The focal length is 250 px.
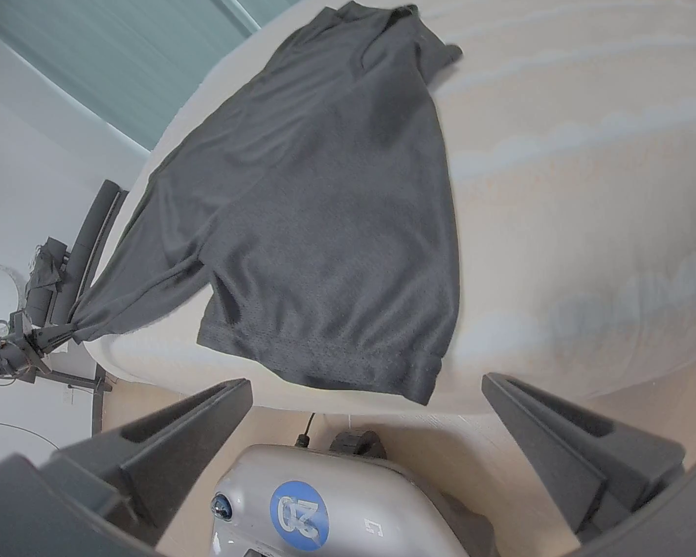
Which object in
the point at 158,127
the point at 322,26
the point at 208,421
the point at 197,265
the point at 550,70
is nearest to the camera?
the point at 208,421

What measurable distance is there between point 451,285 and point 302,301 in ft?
0.227

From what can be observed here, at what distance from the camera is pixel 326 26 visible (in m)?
0.269

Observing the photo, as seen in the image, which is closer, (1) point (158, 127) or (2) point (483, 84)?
(2) point (483, 84)

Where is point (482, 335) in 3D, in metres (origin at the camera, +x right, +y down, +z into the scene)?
(0.051, 0.022, 0.089)

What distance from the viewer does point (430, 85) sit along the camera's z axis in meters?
0.137

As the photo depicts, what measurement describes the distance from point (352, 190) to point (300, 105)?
152 mm

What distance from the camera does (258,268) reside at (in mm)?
143

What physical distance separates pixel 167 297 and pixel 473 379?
24.9 centimetres

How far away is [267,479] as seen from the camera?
1.015 ft

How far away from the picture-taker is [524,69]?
103 mm

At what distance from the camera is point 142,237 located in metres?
0.337

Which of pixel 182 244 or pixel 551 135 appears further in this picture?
pixel 182 244

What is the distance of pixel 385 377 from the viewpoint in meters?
0.097

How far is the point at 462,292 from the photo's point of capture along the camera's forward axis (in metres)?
0.093

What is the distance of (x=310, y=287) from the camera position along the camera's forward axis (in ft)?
0.400

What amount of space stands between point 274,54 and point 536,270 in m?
0.476

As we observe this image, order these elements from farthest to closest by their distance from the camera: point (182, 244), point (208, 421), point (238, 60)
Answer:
point (238, 60), point (182, 244), point (208, 421)

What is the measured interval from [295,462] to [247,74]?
709mm

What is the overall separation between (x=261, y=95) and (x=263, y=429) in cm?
77.7

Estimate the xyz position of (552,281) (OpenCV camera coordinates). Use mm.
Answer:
(74, 2, 77)

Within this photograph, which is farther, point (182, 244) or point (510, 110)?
point (182, 244)

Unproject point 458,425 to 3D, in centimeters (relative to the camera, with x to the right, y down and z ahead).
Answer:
(20.3, 28.1, 42.2)
